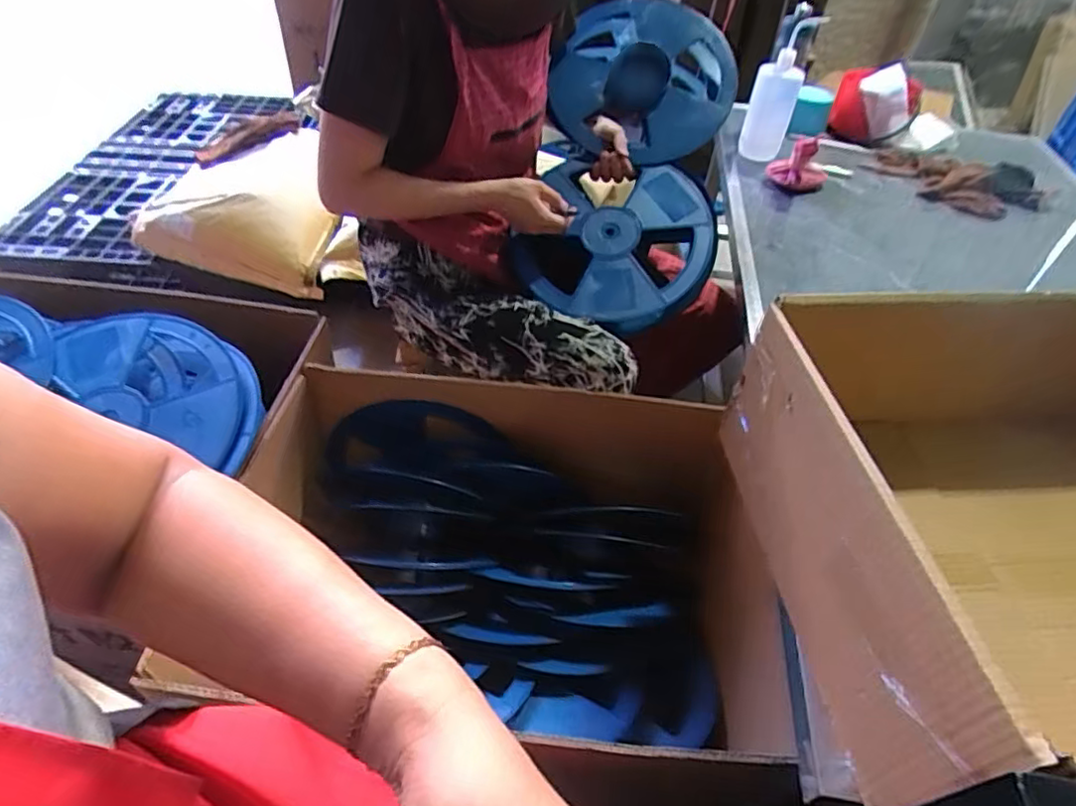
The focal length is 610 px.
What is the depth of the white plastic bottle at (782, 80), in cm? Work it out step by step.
Opposite edges: (809, 15), (756, 162)
True span ≈ 34.4 cm
Span in pixels = √((809 - 756)² + (162 - 15)²) = 156 px
Depth = focal length · true span / span in pixels = 610 · 34.4 / 156 = 134.5 cm
